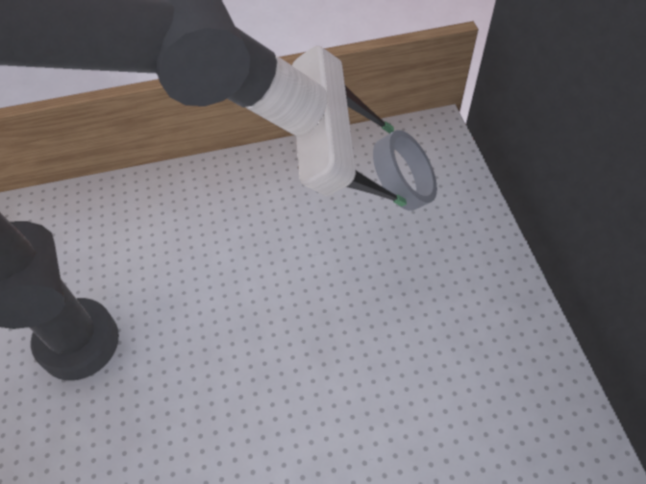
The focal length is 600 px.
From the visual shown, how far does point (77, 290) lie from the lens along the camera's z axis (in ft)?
2.551

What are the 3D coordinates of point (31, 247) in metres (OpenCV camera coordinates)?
(-0.284, 0.005, 0.571)

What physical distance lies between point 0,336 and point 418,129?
2.145ft

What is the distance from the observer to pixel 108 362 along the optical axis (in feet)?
2.348

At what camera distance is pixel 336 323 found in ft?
2.438

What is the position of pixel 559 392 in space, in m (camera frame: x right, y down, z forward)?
(0.268, 0.171, 0.689)

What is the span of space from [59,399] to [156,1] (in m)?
0.480

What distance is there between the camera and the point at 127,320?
752 mm

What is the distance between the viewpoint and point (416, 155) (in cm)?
73.0

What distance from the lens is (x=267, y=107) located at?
0.538 m

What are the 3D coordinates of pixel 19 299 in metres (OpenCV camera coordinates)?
(-0.289, 0.055, 0.559)

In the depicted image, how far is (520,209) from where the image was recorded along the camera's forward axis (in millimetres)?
887

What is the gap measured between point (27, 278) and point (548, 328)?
58.4cm

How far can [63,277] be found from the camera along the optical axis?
2.591 ft

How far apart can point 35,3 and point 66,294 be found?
336mm

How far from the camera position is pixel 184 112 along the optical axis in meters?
0.834
